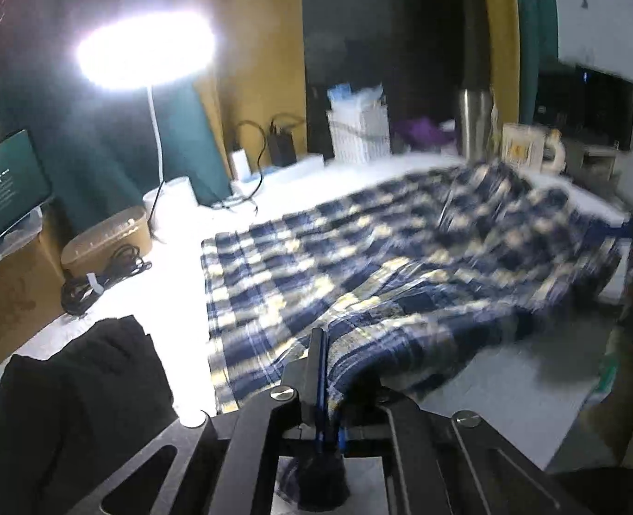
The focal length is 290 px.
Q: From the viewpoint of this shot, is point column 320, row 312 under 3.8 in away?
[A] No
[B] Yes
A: [A]
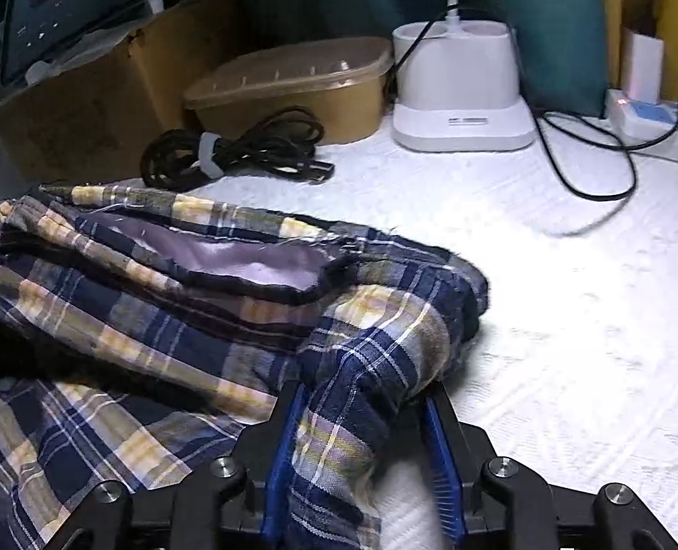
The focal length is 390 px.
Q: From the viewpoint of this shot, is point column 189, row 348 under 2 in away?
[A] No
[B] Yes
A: [A]
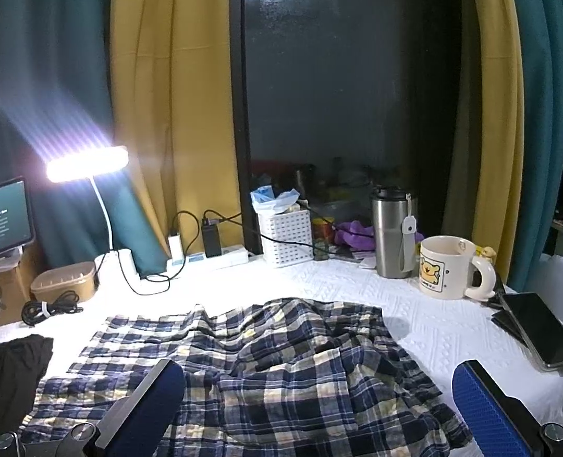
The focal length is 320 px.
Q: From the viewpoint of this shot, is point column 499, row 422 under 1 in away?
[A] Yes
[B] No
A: [B]
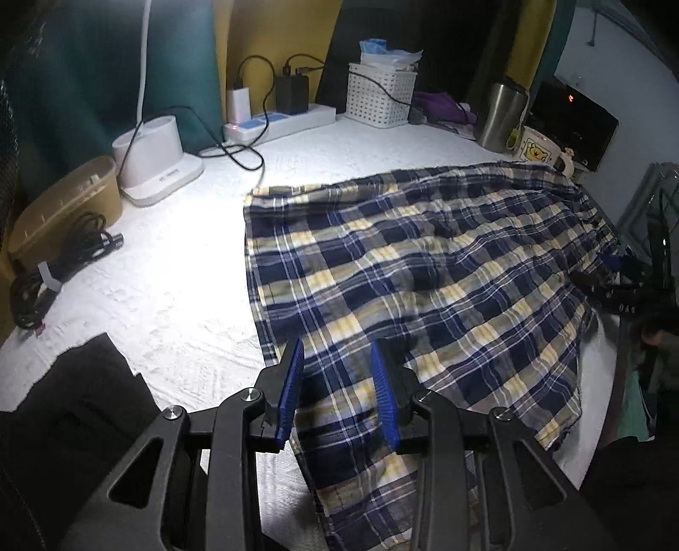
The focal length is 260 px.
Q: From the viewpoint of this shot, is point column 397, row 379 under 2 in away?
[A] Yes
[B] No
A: [B]
